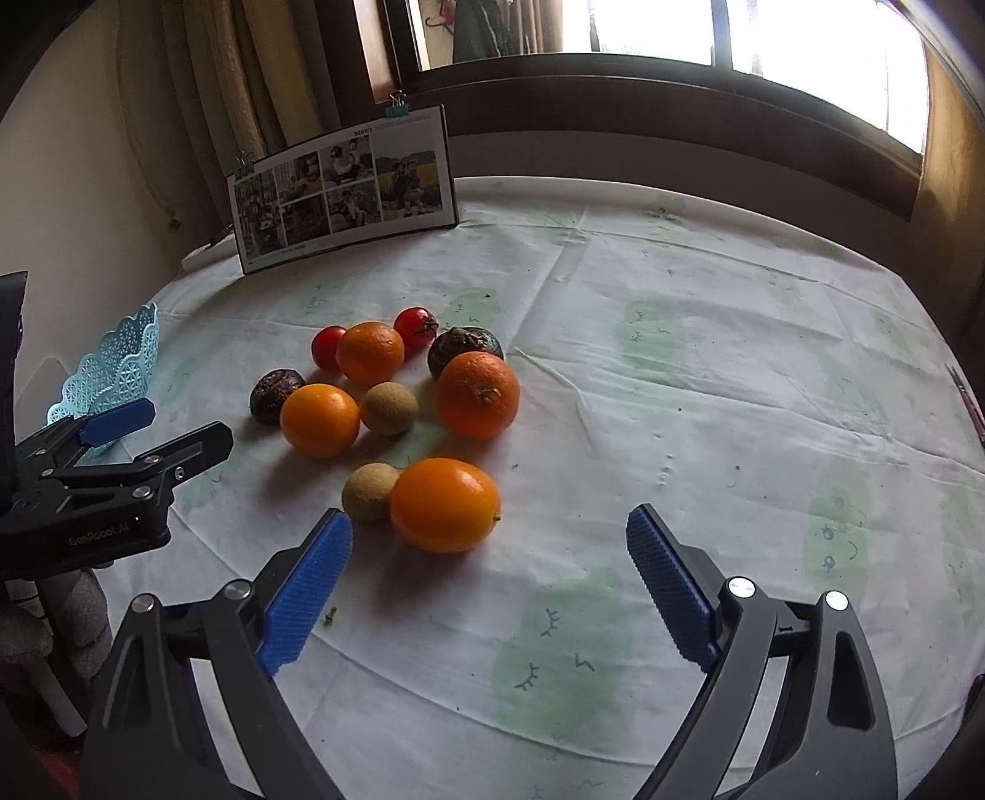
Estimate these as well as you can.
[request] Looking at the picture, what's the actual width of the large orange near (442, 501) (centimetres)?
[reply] Probably around 4.0 centimetres.
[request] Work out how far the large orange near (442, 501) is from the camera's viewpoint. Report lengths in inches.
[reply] I'd say 5.0 inches.
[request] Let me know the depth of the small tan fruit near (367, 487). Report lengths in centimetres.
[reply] It's roughly 14.5 centimetres from the lens.
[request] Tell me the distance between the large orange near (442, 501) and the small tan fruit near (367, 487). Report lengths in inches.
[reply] Just about 1.5 inches.
